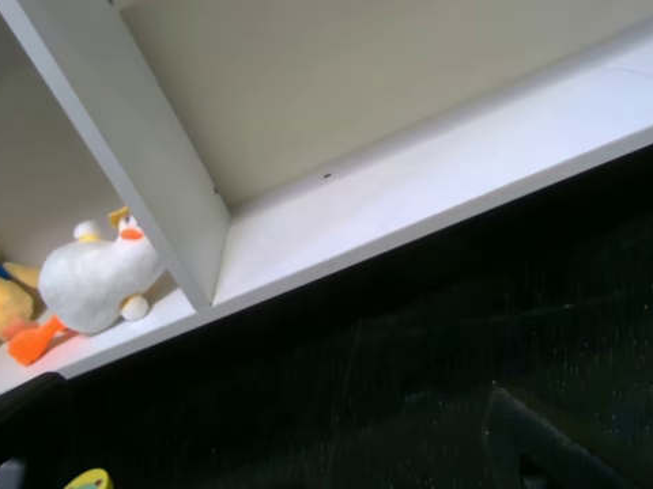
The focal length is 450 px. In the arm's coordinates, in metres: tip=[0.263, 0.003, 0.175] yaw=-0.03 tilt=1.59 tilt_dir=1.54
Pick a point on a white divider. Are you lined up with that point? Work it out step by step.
White divider: pixel (70, 31)
Spot straight below the gripper: below the picture
Error right in the picture: about -0.106 m
Error up in the picture: about 0.258 m
Picture right, in the arm's axes = (cos(yaw), sin(yaw)) = (cos(-0.03), sin(-0.03)) = (1.000, -0.030)
Picture up, in the arm's axes = (-sin(yaw), cos(yaw)) = (0.030, 1.000)
Move = error right * picture right + error up * picture up = -0.106 * (1.000, -0.030) + 0.258 * (0.030, 1.000) = (-0.098, 0.261) m
Goal = tip + move = (0.263, 0.003) + (-0.098, 0.261) = (0.165, 0.264) m
Length of the move = sqrt((-0.098)^2 + 0.261^2) = 0.279 m
Lined up (within 0.02 m)? 0.279 >= 0.02, so no
